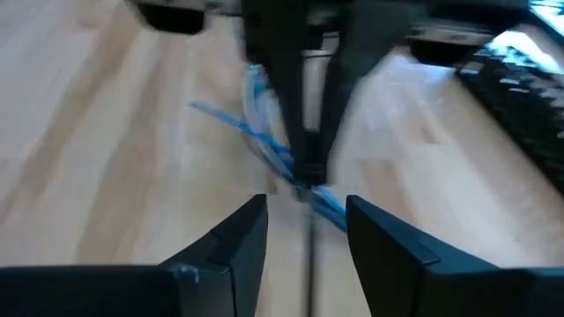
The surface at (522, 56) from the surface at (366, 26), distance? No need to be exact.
~285 millimeters

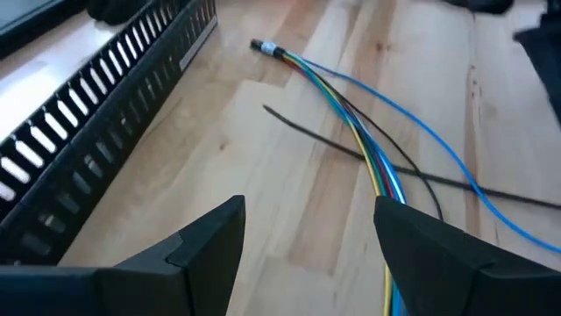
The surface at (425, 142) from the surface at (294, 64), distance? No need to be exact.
~152 millimeters

